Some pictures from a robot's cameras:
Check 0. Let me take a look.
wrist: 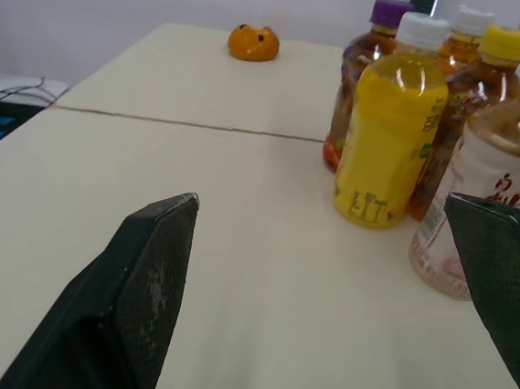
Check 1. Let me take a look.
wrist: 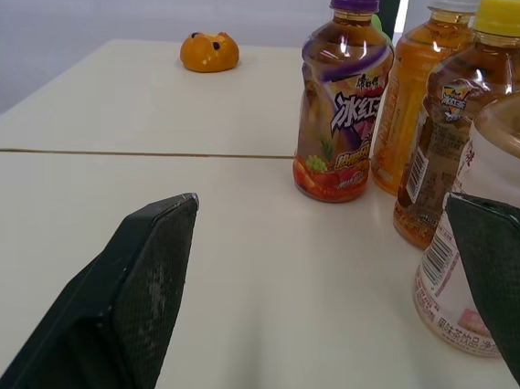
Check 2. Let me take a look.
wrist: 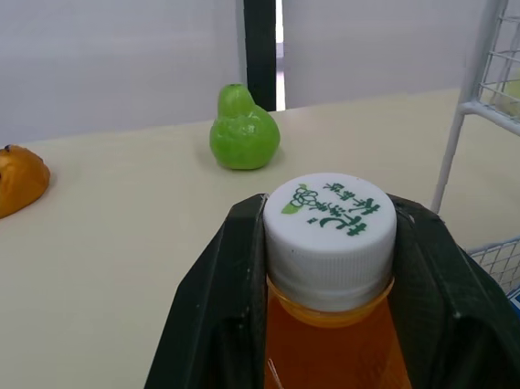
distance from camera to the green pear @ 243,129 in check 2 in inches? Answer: Maybe 14.3 inches.
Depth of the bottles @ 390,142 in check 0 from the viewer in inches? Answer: It's about 9.6 inches away.
